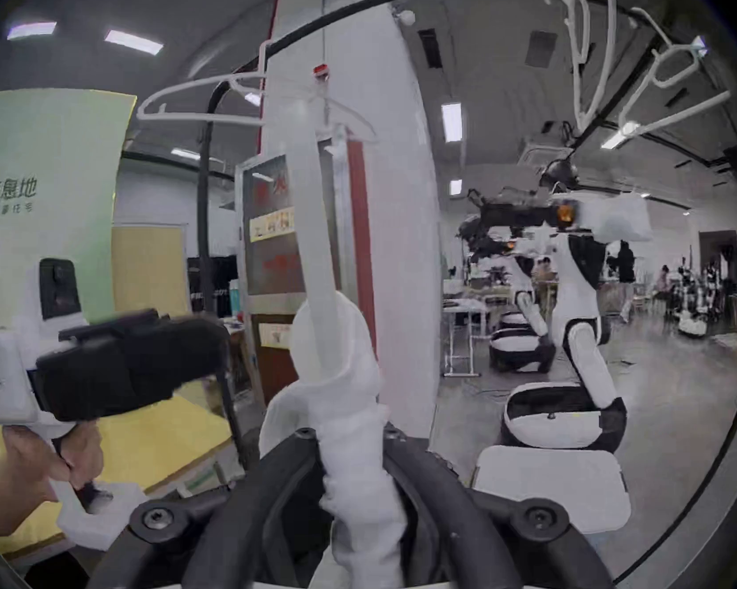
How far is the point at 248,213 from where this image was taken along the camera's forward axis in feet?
3.923

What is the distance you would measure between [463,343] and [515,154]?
4.512 metres

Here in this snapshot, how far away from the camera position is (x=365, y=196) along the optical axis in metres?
1.165

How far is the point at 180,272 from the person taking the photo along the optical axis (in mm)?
1058

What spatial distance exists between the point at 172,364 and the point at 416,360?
3.913ft

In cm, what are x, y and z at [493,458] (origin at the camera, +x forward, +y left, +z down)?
(79.3, -52.2, 65.0)

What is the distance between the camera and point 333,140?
3.250 feet

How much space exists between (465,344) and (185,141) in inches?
245.74

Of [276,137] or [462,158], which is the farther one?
[462,158]

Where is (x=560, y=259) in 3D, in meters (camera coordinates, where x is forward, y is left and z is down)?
(0.967, -0.912, -0.180)

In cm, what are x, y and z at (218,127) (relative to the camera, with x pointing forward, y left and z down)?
(377.9, 295.5, -348.5)

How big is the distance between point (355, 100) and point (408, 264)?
978 millimetres

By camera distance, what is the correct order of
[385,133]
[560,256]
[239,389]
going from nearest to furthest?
1. [560,256]
2. [385,133]
3. [239,389]

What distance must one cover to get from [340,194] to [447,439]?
1.511 metres

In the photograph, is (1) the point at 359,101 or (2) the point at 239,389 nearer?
(1) the point at 359,101

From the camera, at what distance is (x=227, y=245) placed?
17.841ft

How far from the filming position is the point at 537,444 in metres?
0.830

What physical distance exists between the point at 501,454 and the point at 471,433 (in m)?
0.639

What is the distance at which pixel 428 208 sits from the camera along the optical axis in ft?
3.676

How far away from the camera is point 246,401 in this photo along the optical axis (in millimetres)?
1790

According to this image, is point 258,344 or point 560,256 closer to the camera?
point 560,256

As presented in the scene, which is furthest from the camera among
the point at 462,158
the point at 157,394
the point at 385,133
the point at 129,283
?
the point at 462,158

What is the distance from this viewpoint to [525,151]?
3.895 metres
